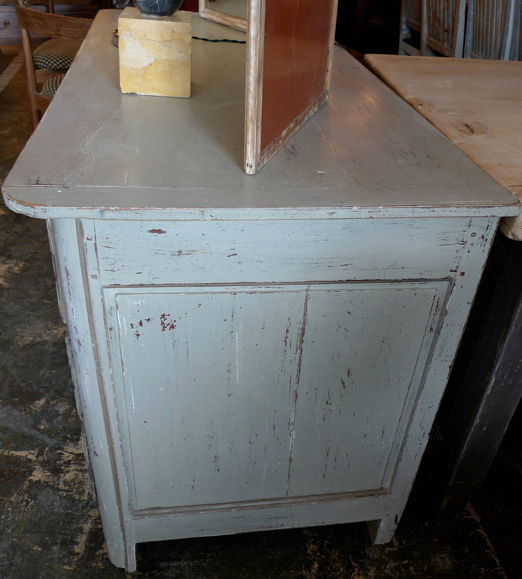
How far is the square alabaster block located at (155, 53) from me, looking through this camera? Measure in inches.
73.7 in

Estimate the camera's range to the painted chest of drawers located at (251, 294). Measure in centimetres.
169.3 cm

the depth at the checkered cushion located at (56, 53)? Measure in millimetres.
3630 mm

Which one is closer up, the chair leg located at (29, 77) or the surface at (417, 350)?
the surface at (417, 350)

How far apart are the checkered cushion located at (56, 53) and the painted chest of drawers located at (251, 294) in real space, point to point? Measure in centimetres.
235.7 cm

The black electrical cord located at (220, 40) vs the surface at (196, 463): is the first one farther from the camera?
yes

